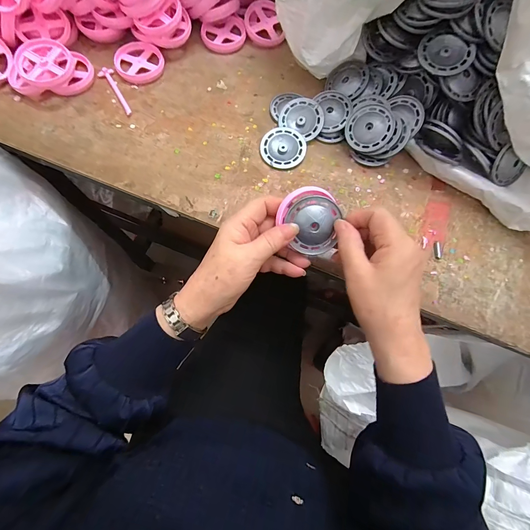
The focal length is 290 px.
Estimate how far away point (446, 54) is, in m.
0.319
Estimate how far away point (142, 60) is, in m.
0.397
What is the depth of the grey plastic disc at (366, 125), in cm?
36.4
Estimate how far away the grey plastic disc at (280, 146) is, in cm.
37.4
